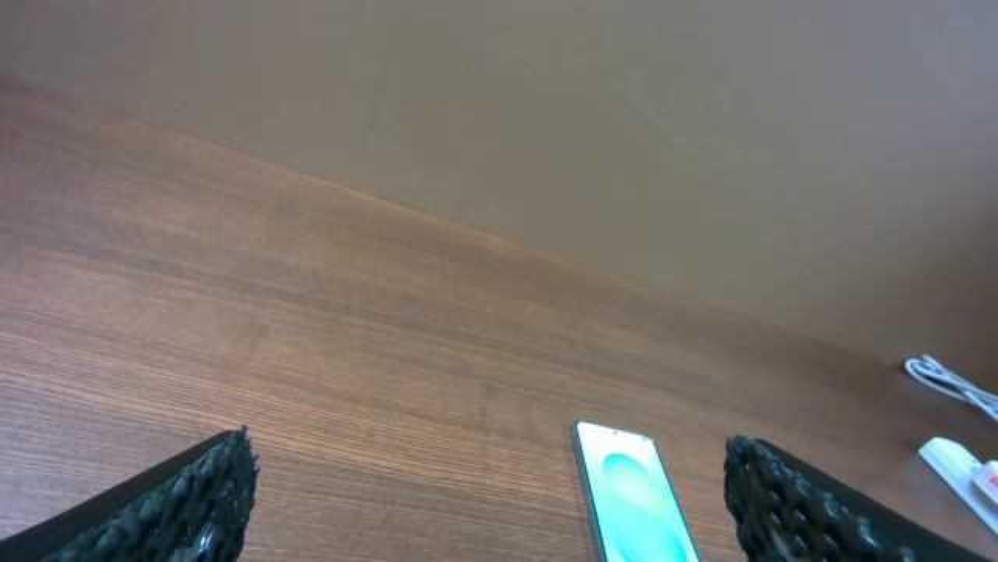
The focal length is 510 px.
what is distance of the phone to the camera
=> 0.324 metres
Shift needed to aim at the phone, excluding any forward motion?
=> Right 0.091 metres, down 0.210 metres
